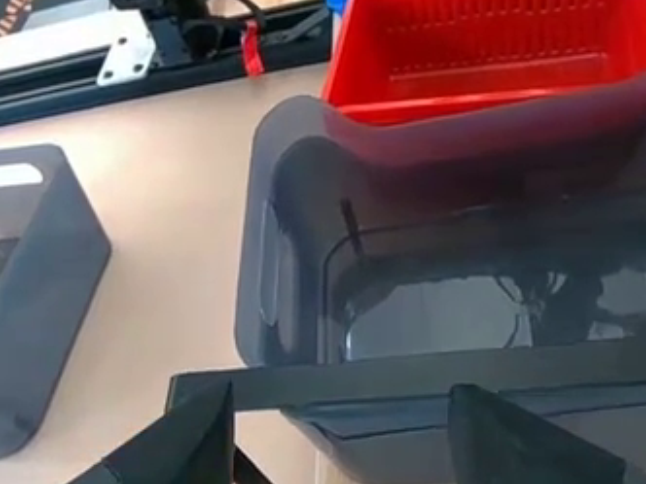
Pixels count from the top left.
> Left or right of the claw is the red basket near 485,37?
Right.
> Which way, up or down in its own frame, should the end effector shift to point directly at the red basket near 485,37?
Up.
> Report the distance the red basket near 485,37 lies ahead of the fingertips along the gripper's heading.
0.303 m.
